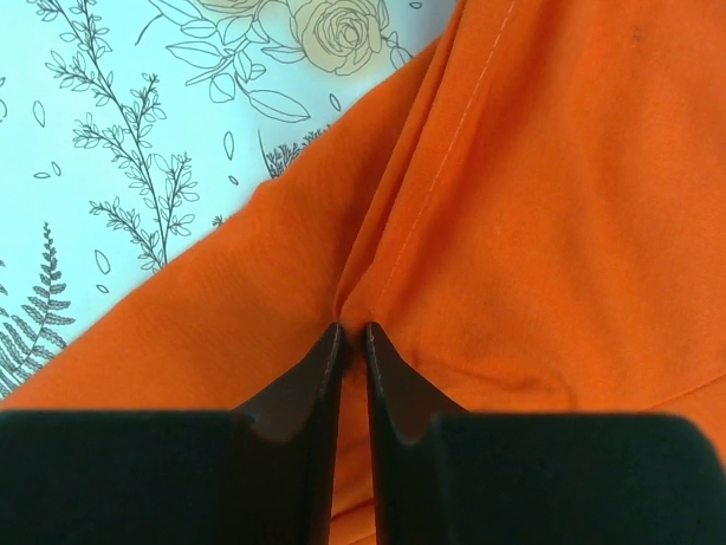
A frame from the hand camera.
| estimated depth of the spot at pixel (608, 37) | 139 mm. |
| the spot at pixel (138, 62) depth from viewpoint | 147 mm. |
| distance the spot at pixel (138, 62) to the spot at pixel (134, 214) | 49 mm. |
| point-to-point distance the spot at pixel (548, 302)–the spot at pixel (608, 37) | 82 mm. |
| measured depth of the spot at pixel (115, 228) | 154 mm. |
